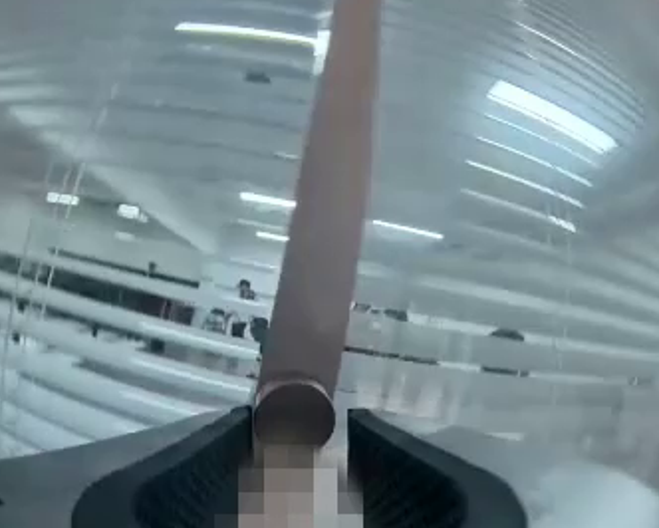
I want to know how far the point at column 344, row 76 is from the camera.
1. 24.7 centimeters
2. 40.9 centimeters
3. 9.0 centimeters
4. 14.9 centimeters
4
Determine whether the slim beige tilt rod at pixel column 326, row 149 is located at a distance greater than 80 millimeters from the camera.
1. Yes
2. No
1
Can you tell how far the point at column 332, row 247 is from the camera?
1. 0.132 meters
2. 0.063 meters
1
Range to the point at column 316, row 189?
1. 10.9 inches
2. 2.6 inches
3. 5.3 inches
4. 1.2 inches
3
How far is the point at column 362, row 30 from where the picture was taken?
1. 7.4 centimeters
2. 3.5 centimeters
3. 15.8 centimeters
3
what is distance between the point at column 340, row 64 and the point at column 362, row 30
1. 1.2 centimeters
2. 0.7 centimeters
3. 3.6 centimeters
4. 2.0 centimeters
3
